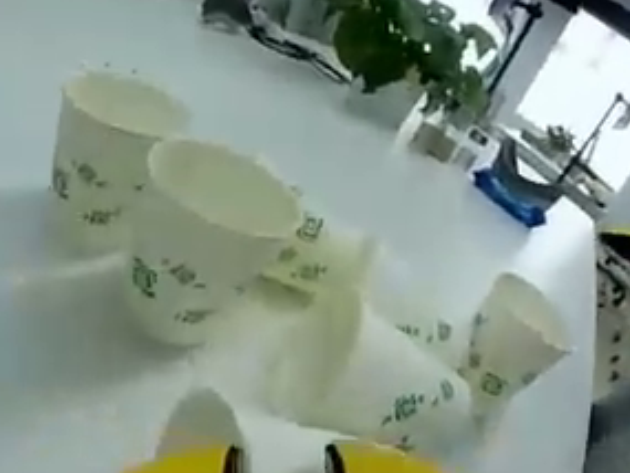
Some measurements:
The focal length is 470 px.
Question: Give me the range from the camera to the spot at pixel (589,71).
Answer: I'd estimate 465.6 cm.

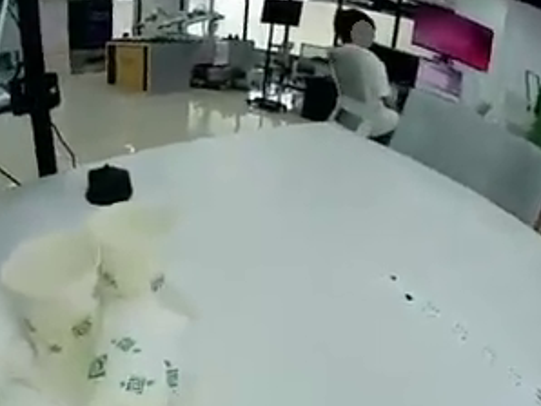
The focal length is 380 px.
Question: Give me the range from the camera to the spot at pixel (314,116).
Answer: I'd estimate 393.7 cm.

